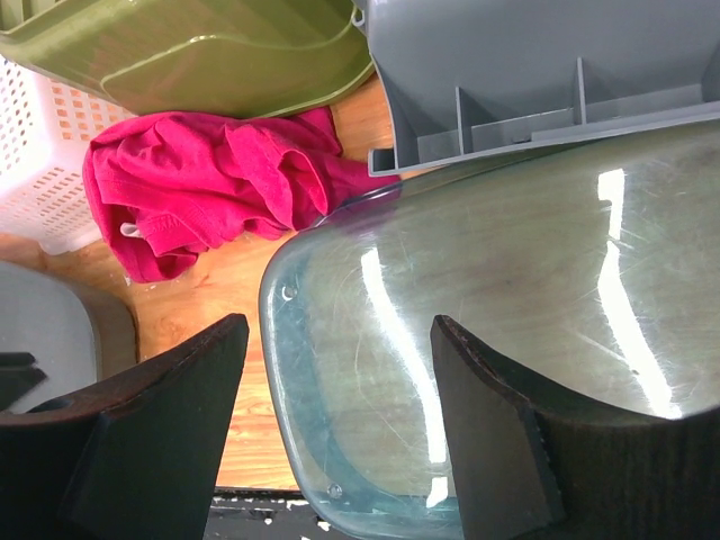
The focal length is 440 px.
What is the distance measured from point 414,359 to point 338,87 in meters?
0.215

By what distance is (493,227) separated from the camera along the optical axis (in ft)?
0.997

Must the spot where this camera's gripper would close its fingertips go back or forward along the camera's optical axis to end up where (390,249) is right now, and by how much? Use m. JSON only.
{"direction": "forward", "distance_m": 0.118}

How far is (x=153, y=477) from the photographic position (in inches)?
3.25

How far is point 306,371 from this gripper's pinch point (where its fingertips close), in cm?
14.5

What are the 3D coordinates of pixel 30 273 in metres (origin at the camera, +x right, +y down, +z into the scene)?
(-0.344, 0.007, 0.456)

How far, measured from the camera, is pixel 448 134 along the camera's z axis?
215 millimetres

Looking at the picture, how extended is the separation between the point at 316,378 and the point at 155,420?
0.675 feet

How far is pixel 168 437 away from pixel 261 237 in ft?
1.038

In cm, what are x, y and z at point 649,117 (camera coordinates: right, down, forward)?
(11.4, -5.8, 16.8)

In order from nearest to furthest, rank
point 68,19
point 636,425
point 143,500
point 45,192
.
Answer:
point 636,425, point 143,500, point 68,19, point 45,192

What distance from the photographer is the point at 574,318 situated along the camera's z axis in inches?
11.17

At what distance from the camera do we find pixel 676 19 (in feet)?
0.482

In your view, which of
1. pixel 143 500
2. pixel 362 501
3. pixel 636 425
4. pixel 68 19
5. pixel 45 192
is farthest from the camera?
pixel 45 192

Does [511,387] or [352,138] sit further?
[352,138]

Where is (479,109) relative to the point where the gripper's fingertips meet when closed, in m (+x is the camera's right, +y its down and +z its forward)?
(0.062, -0.091, 0.047)

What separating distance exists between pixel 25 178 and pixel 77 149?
61mm

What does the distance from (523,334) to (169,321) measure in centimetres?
34.7

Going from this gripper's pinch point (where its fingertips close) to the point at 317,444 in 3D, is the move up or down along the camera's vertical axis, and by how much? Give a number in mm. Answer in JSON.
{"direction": "down", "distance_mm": 97}

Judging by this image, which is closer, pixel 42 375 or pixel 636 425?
pixel 636 425

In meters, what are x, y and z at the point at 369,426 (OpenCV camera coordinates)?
(0.010, 0.130, 0.355)

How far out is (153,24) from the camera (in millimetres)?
242

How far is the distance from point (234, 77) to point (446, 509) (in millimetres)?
346

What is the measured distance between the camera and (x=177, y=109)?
33.8 cm

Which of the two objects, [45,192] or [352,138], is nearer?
[352,138]

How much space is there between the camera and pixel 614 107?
7.47 inches

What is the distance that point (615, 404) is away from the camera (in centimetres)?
27.5
